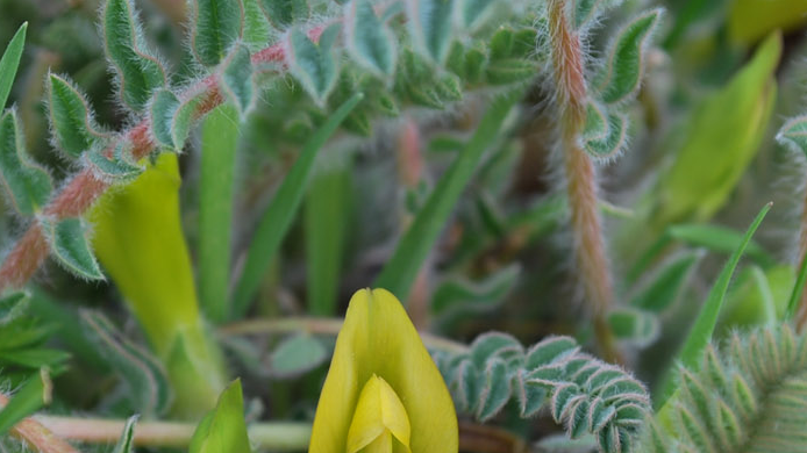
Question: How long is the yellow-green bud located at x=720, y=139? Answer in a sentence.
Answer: I'd say 2.4 cm.

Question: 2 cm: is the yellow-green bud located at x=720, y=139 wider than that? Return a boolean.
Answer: false

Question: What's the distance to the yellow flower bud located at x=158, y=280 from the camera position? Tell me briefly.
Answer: Somewhere near 16.9 cm.

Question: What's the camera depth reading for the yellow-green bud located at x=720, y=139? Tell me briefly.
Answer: Somewhere near 19.1 cm.

